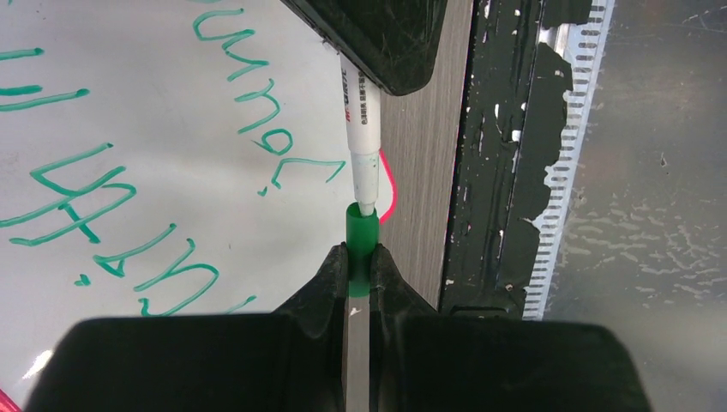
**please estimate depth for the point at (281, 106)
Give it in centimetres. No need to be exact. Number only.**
27

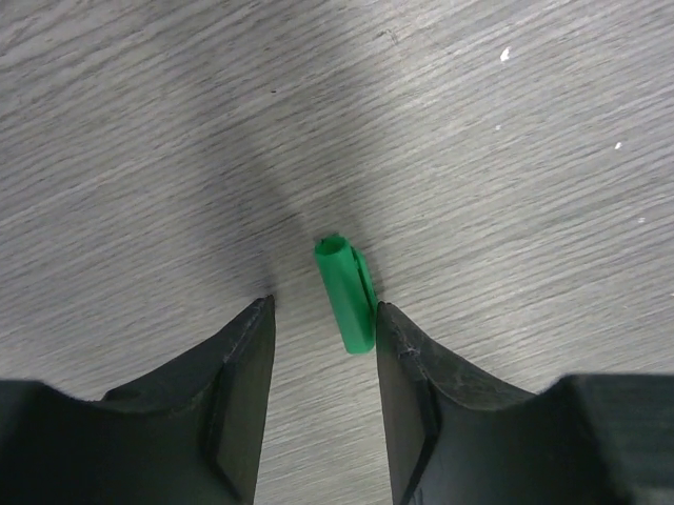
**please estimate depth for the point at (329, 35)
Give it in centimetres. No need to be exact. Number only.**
11

